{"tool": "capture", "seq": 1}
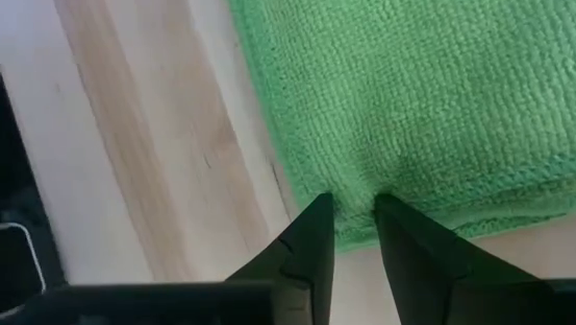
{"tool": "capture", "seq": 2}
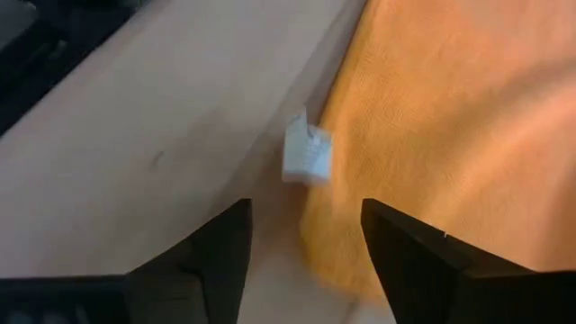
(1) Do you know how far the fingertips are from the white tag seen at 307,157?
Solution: Roughly 2.0cm.
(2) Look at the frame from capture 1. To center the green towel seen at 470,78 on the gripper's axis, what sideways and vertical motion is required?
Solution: Adjust 3.0cm to the right and 4.1cm up.
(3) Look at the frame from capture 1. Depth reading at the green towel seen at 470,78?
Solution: 9.8cm, roughly.
